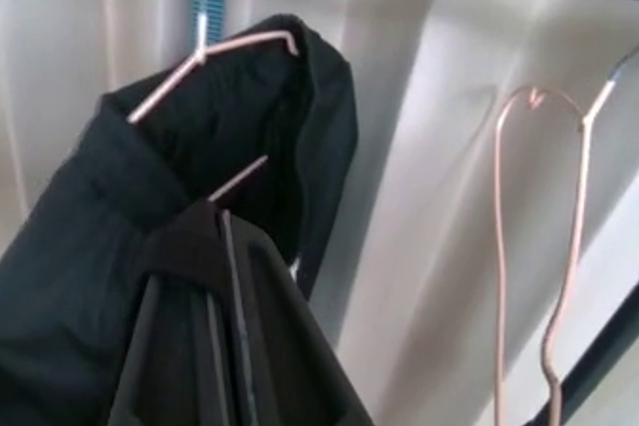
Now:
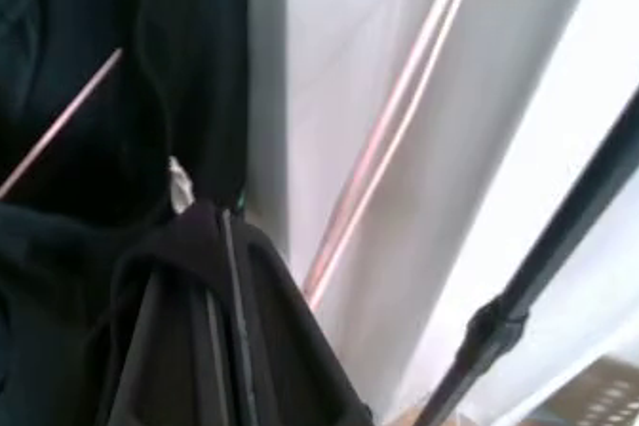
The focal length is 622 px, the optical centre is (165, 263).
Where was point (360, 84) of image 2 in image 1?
[430, 237]
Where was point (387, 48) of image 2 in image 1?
[456, 214]
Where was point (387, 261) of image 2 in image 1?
[417, 407]
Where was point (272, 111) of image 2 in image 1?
[358, 239]
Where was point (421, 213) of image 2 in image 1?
[459, 363]
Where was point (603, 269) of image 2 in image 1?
out of view
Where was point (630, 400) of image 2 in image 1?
out of view
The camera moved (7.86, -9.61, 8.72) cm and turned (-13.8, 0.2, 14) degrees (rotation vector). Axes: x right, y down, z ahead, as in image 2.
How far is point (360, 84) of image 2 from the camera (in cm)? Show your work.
Match in image 1: (430, 237)
Lens distortion: small
Without the rotation = (430, 237) rotated by (13.8, -0.2, -14) degrees = (408, 16)
Shift in y = 16 - 84 = -68 px
Pixels from centre = 16 - 263 = -247 px
Depth = (focal length · move down - pixels from centre · move ahead) / shift = (622 · (-9.61) - (-247) · 8.72) / (-68) = (-5977.42 - (-2153.84)) / (-68) = -3823.58 / (-68) = 56.2 cm
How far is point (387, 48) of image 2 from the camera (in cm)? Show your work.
Match in image 1: (456, 214)
Lens distortion: small
Without the rotation = (456, 214) rotated by (13.8, -0.2, -14) degrees = (431, -16)
Shift in y = -16 - 48 = -64 px
Pixels from centre = -16 - 263 = -279 px
Depth = (focal length · move down - pixels from centre · move ahead) / shift = (622 · (-9.61) - (-279) · 8.72) / (-64) = (-5977.42 - (-2432.88)) / (-64) = -3544.54 / (-64) = 55.4 cm
